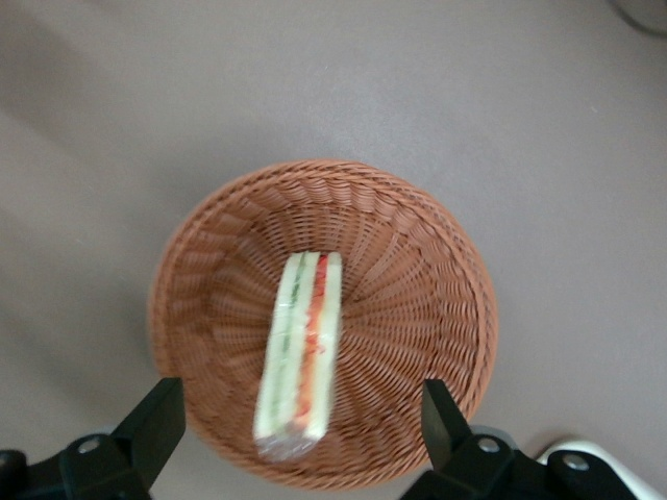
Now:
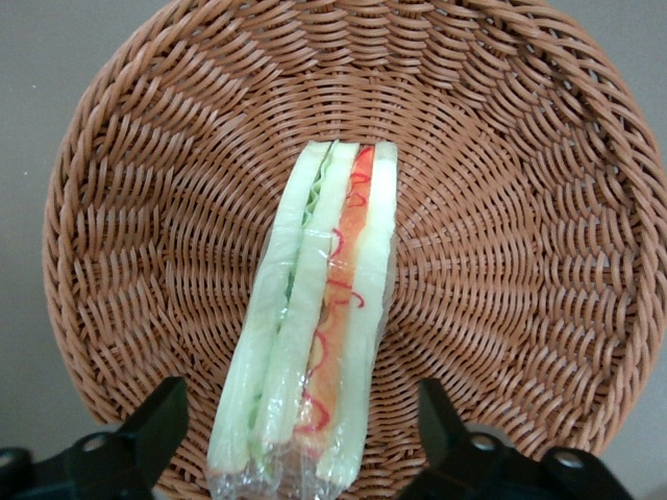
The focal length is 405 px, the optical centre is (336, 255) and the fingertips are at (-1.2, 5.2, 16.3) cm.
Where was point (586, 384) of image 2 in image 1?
[463, 376]
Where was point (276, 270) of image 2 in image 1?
[279, 338]
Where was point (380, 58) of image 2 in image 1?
[328, 199]
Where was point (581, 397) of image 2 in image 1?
[461, 383]
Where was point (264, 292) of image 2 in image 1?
[273, 350]
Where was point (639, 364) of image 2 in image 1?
[485, 362]
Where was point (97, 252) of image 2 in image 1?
[175, 326]
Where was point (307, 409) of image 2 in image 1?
[299, 406]
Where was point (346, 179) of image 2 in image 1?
[312, 278]
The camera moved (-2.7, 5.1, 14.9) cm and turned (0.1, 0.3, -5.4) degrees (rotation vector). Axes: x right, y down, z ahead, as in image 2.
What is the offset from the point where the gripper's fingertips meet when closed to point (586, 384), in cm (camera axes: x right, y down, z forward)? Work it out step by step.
Match in image 1: (463, 376)
Lens distortion: small
Without the rotation = (463, 376) rotated by (-0.1, -0.3, 5.4) degrees = (449, 388)
Disparity in x = 449 - 586 = -137 px
Pixels from centre = 449 - 336 = 113 px
Depth = (focal length · move right - pixels from centre · move ahead) / disparity = (405 · (-2.7) - 113 · 14.9) / (-137) = (-1093.5 - 1683.7) / (-137) = -2777.2 / (-137) = 20.3 cm
Right of the camera = (x - centre x) · depth / focal length = (586 - 336) · 20.3 / 405 = 12.5 cm
Down from the camera = (y - centre y) · depth / focal length = (384 - 255) · 20.3 / 405 = 6.5 cm
From the fingertips = (right, down, depth) - fingertips = (12.5, 6.5, 20.3) - (-1.2, 5.2, 16.3) = (13.7, 1.3, 4.0) cm
If I closed now, would that point be between the fingertips? no
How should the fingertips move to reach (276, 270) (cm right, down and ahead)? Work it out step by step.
Match in image 1: (279, 338)
Lens distortion: small
Without the rotation = (279, 338) rotated by (-0.1, -0.3, 5.4) degrees = (269, 333)
Disparity in y = 333 - 270 = 63 px
Pixels from centre = 333 - 255 = 78 px
Depth = (focal length · move down - pixels from centre · move ahead) / disparity = (405 · 5.1 - 78 · 14.9) / 63 = (2065.5 - 1162.2) / 63 = 903.3 / 63 = 14.3 cm
Right of the camera = (x - centre x) · depth / focal length = (276 - 336) · 14.3 / 405 = -2.1 cm
Down from the camera = (y - centre y) · depth / focal length = (270 - 255) · 14.3 / 405 = 0.5 cm
From the fingertips = (right, down, depth) - fingertips = (-2.1, 0.5, 14.3) - (-1.2, 5.2, 16.3) = (-0.9, -4.7, -2.0) cm
If I closed now, would that point be between the fingertips? no
